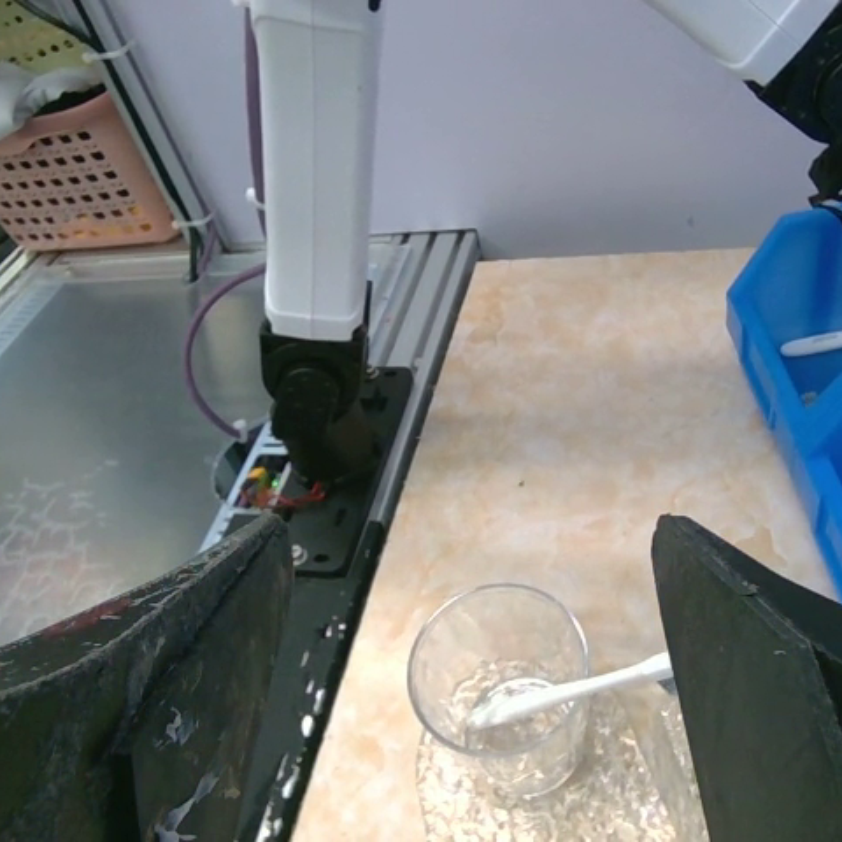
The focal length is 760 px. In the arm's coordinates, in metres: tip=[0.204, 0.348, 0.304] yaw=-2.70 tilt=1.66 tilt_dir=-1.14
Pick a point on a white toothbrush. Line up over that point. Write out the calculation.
White toothbrush: pixel (509, 709)
Spot straight below the gripper: below the image
Gap right in the image ≈ -0.023 m
Gap up in the image ≈ 0.068 m
Image right, in the arm's axes = (cos(yaw), sin(yaw)) = (cos(-2.70), sin(-2.70)) = (-0.904, -0.427)
Image up, in the arm's axes = (-sin(yaw), cos(yaw)) = (0.427, -0.904)
Move = gap right × image right + gap up × image up = -0.023 × (-0.904, -0.427) + 0.068 × (0.427, -0.904) = (0.050, -0.052) m
Target = tip + move = (0.204, 0.348) + (0.050, -0.052) = (0.254, 0.296) m
Length of the move = √(0.050² + (-0.052)²) = 0.072 m
Lined up before the move (within 0.02 m)? 0.072 ≥ 0.02, so no
